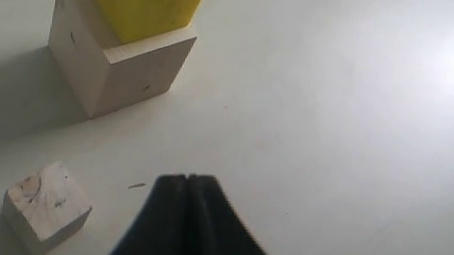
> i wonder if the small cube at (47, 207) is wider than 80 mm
nope
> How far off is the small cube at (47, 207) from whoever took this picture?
about 32.8 cm
